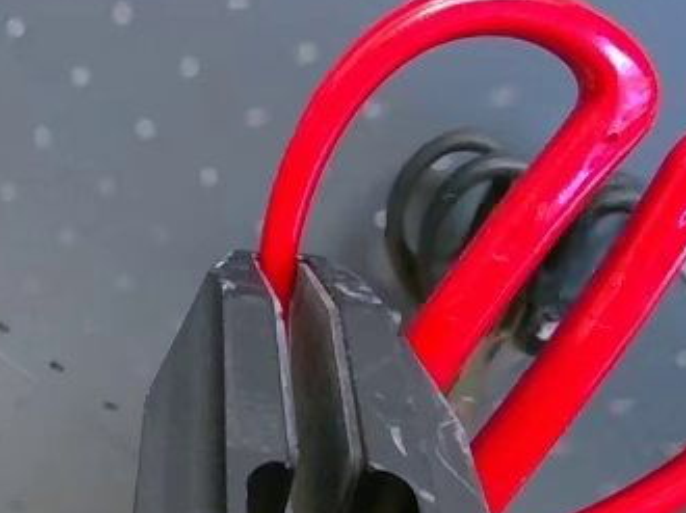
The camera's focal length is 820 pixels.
At what distance from the camera does point (129,300) appear?
10.5 inches
Estimate the distance that separates point (462,175) and point (53,42).
4.8 inches
Is point (618,426) or is point (148,28) the farther one from the camera?
point (618,426)
Report the depth value at point (53,42).
9.0 inches
Quick one: depth of point (221,63)?
8.9 inches
